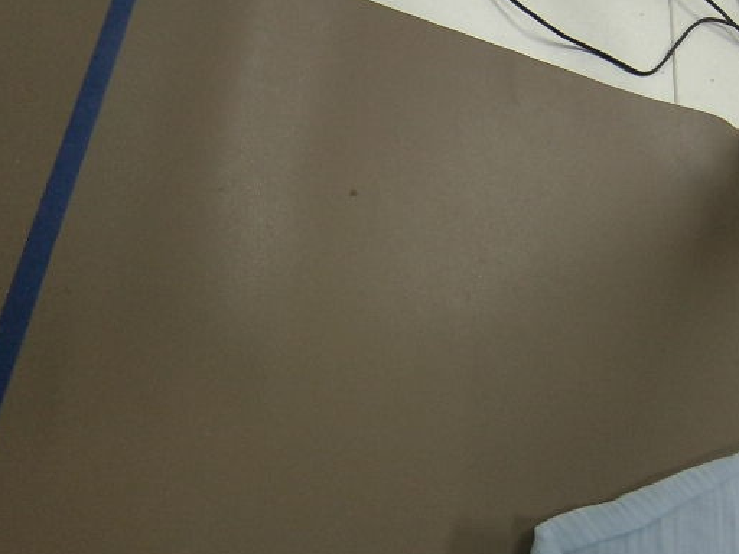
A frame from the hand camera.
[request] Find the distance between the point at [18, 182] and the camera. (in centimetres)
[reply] 27.5
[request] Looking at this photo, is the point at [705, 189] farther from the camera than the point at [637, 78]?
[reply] No
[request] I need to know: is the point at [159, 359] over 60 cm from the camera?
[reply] No
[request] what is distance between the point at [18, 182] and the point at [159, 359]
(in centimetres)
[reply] 9.1
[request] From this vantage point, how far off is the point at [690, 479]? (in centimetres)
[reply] 31.8
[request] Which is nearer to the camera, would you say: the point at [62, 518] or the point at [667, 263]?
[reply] point at [62, 518]
